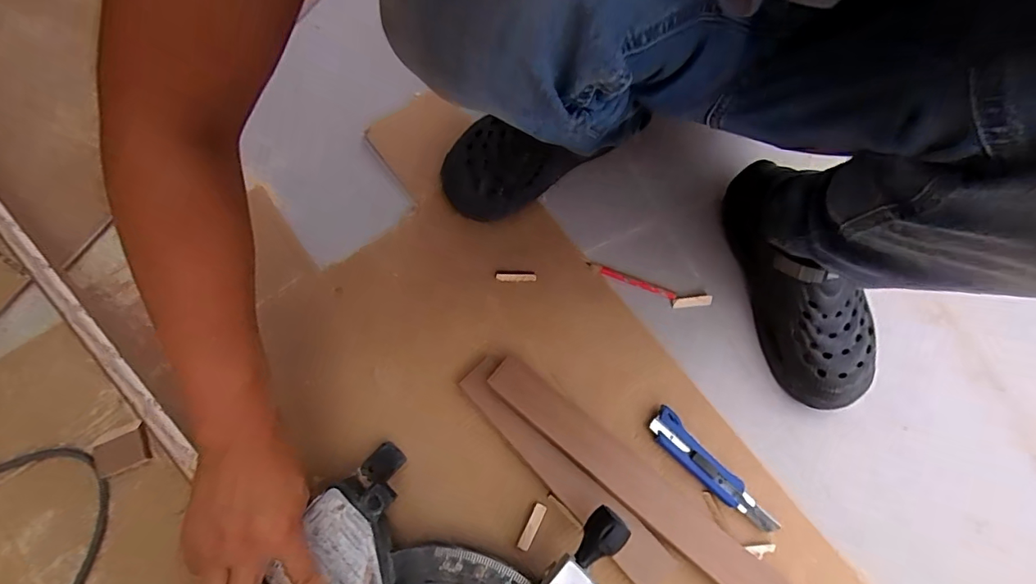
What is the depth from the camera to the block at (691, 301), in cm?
62.3
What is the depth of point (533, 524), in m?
0.542
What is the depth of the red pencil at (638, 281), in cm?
63.3
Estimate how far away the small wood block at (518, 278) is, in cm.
62.5
